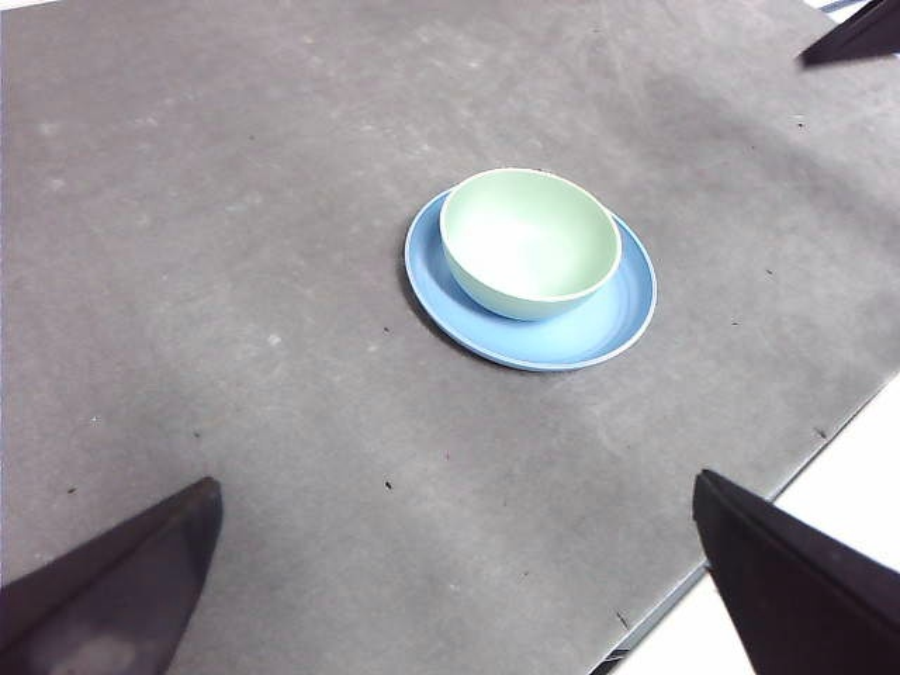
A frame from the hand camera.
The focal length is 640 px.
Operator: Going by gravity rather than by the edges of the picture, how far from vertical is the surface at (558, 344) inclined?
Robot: Approx. 84°.
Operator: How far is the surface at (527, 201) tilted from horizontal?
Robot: Approx. 80°.
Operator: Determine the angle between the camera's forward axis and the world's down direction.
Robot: Approx. 37°.
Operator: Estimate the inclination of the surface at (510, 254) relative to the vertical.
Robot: Approx. 83°.
